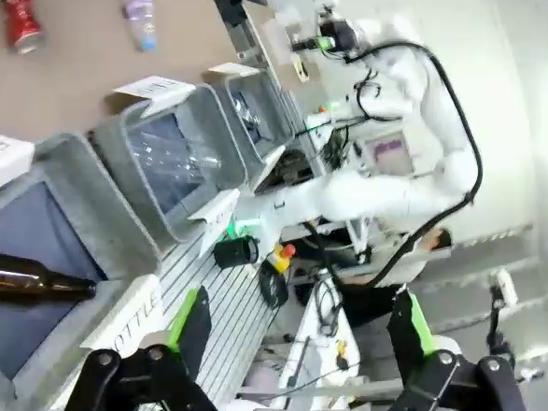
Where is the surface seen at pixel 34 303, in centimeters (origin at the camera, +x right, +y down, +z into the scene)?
(-29.7, 11.4, 33.0)

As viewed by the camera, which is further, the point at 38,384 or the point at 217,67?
the point at 217,67

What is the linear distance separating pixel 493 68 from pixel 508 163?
40.71 inches

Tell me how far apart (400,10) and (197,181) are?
10.377ft

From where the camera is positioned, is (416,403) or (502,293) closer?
(416,403)

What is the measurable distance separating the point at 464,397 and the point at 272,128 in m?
0.970

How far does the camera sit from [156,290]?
41.0cm

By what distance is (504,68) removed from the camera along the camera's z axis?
2.635 metres

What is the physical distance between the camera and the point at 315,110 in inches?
90.18

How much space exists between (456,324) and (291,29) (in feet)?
9.479

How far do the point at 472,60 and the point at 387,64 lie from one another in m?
2.758

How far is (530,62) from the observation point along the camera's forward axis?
2.173 m

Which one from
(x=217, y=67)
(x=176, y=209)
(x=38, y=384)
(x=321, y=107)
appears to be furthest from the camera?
(x=321, y=107)

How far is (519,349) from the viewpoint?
6.906 feet

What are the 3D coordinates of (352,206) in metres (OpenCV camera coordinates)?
(0.210, 0.002, 0.886)

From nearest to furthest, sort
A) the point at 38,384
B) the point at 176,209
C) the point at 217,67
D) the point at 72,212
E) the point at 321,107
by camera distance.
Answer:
the point at 38,384 < the point at 72,212 < the point at 176,209 < the point at 217,67 < the point at 321,107

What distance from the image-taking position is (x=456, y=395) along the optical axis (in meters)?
0.087

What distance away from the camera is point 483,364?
0.086 metres

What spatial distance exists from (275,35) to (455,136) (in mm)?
1551

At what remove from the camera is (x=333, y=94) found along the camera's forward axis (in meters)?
3.357

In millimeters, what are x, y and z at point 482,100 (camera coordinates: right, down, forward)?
(2092, -1105, 2863)

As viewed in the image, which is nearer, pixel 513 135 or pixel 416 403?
pixel 416 403

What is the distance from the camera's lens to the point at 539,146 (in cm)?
255.2
